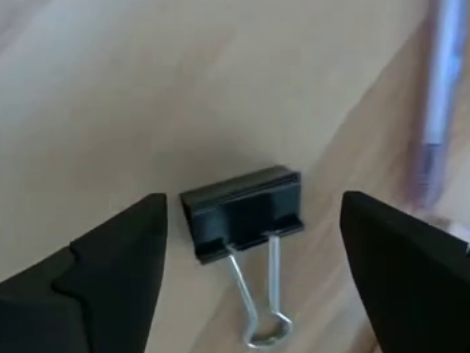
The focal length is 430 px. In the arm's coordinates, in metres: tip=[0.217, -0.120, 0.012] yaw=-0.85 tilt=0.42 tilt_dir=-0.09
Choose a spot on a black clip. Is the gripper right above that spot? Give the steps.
Black clip: at (240, 212)
Where the gripper would land: (241, 204)
Offset right in the picture ≈ 0.000 m
Offset up in the picture ≈ -0.003 m
Picture right, in the arm's axes = (cos(yaw), sin(yaw)) = (cos(-0.85), sin(-0.85)) = (0.660, -0.751)
Picture up, in the arm's axes = (-sin(yaw), cos(yaw)) = (0.751, 0.660)
Move = offset right * picture right + offset up * picture up = 0.000 * (0.660, -0.751) + (-0.003) * (0.751, 0.660) = (-0.002, -0.002) m
Target = tip + move = (0.217, -0.120) + (-0.002, -0.002) = (0.215, -0.122) m
Length of the move = sqrt((-0.002)^2 + (-0.002)^2) = 0.003 m
Lined up (within 0.02 m)? 0.003 < 0.02, so yes
